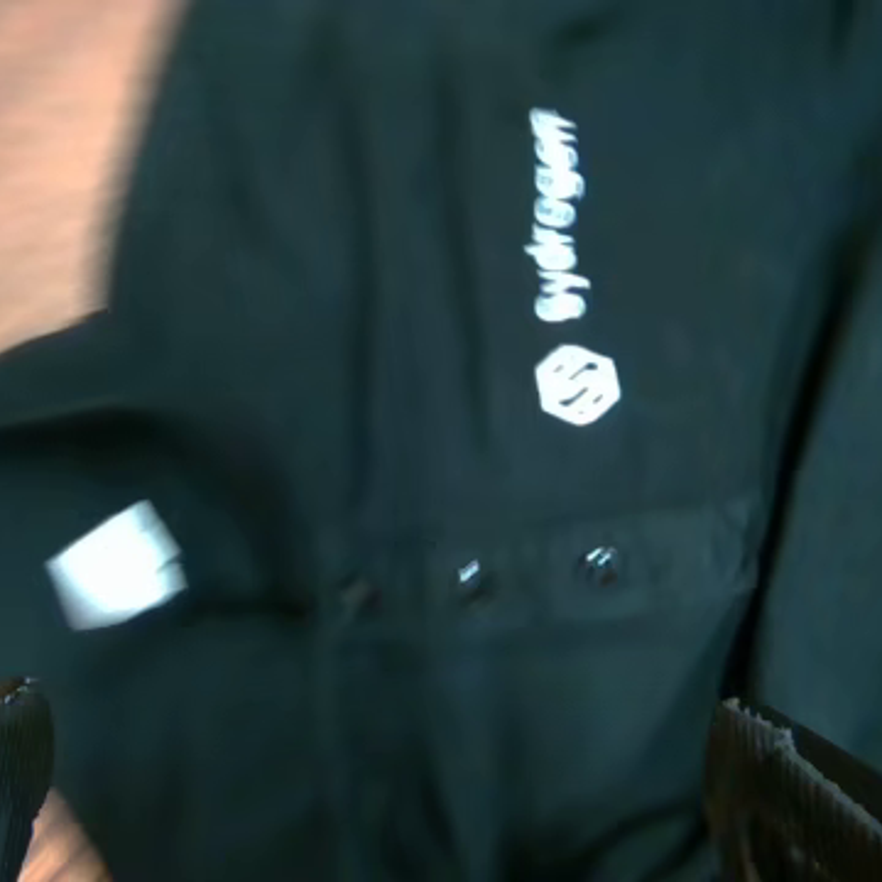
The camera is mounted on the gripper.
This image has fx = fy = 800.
Query: If you cut the photo in half but wanted to keep the white tag at (x=118, y=574), which half would you throw away, left or right?
Result: right
Query: Are both of these false from the camera's view: 'the white tag at (x=118, y=574) is right of the gripper' and 'the gripper is left of the white tag at (x=118, y=574)'?
Result: yes
